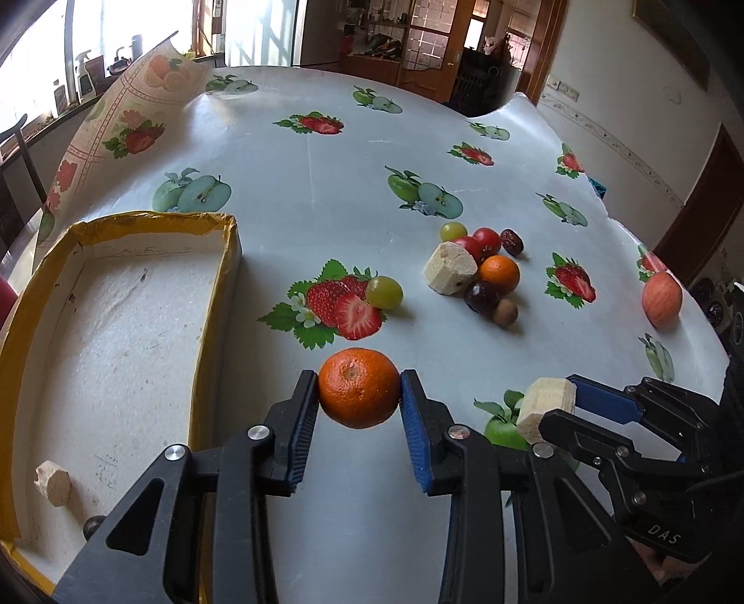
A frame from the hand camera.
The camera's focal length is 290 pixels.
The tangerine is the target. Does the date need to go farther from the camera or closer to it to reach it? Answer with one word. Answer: closer
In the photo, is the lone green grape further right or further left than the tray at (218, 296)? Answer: right
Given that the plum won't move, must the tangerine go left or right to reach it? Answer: right
